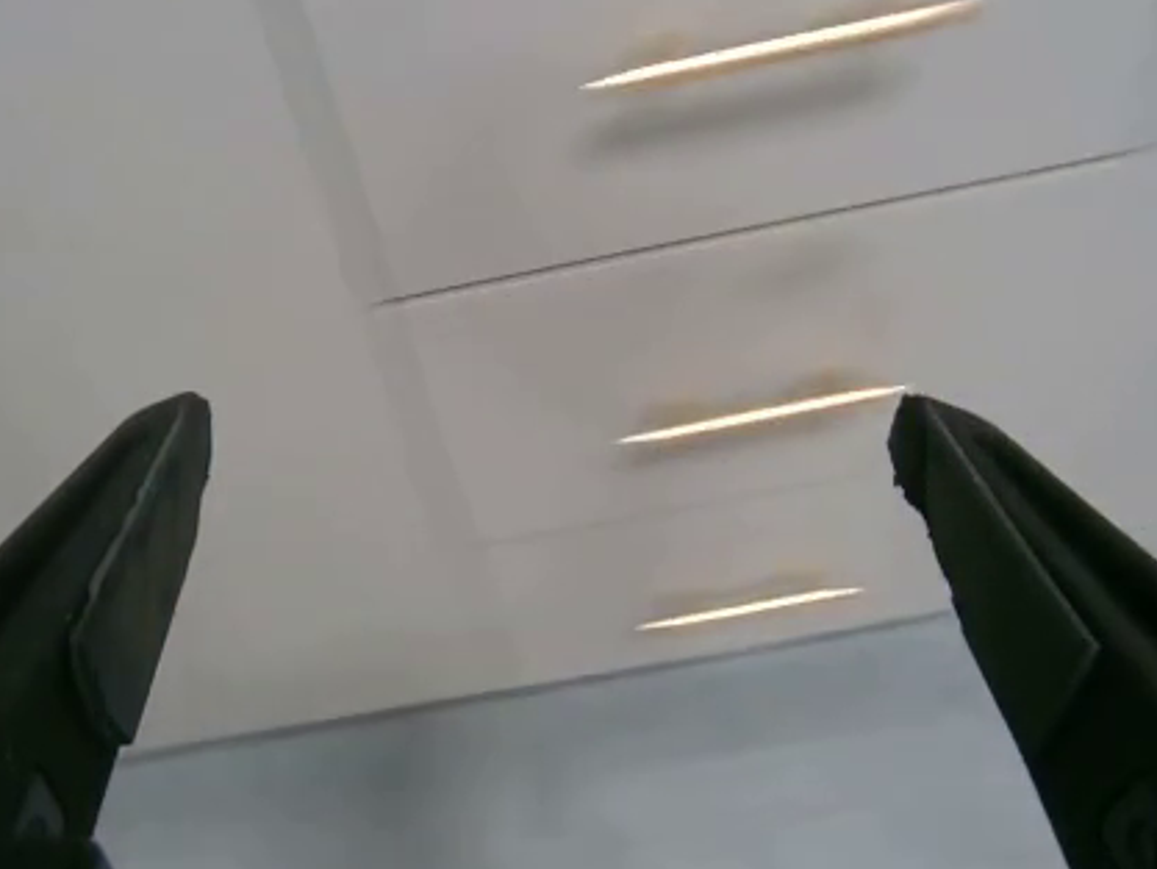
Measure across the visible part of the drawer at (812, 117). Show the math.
Actual span: about 37.8 cm
Edge pixels: (342, 117), (1147, 117)
Apparent span = 1147 - 342 = 805 px
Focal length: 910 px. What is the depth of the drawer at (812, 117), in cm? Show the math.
Depth = focal length * actual span / apparent span = 910 * 37.8 / 805 = 42.7 cm
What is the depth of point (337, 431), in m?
0.53
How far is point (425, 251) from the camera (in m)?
0.44
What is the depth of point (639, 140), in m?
0.41
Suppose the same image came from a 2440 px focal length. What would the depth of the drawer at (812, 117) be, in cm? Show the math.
Depth = focal length * actual span / apparent span = 2440 * 37.8 / 805 = 114.6 cm
